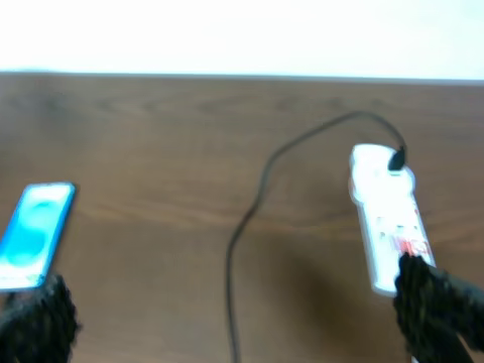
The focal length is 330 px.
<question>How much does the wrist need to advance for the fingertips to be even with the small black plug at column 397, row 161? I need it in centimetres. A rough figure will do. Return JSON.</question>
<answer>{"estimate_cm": 29}</answer>
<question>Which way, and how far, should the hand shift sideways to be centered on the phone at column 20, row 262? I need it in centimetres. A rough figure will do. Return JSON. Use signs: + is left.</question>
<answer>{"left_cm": 25}</answer>
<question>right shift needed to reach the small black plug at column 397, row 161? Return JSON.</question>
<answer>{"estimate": true}</answer>
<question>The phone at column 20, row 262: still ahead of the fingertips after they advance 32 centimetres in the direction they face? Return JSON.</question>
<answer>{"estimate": false}</answer>
